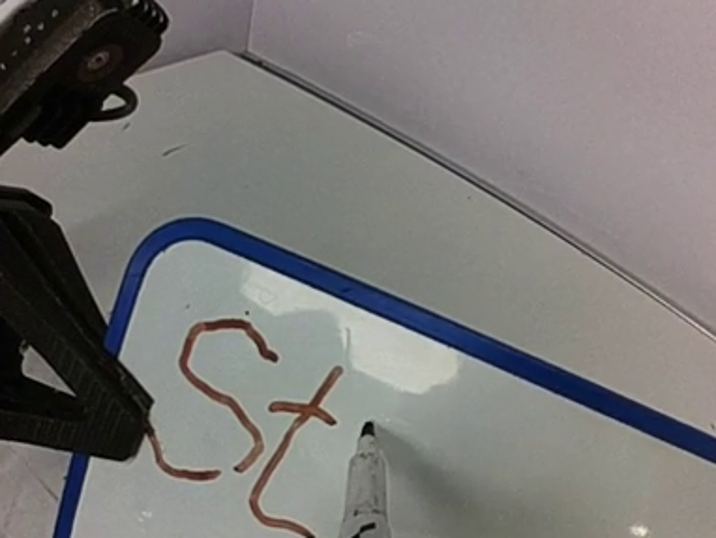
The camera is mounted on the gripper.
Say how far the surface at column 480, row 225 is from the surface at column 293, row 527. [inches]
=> 17.0 in
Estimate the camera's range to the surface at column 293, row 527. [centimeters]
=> 14.8 cm
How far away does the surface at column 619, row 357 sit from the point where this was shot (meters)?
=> 0.453 m
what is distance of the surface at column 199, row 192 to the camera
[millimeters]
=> 510 mm
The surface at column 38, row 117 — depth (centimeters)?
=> 16.1 cm
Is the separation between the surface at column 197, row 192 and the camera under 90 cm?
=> yes
